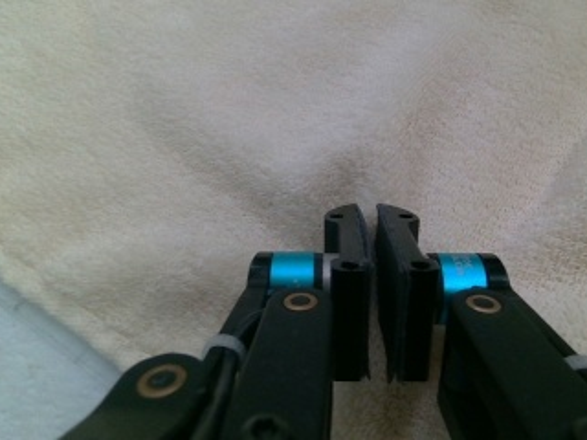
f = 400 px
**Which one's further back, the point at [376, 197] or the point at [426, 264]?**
The point at [376, 197] lies farther out.

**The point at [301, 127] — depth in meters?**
Depth: 0.133 metres.

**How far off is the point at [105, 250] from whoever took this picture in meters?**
Somewhere near 0.122 metres.

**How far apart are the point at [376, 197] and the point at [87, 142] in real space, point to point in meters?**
0.094 metres or so.

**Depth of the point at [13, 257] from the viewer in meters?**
0.122 metres.

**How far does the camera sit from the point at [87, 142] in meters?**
0.134 metres or so.

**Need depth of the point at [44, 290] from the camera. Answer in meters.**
Looks like 0.117 metres.

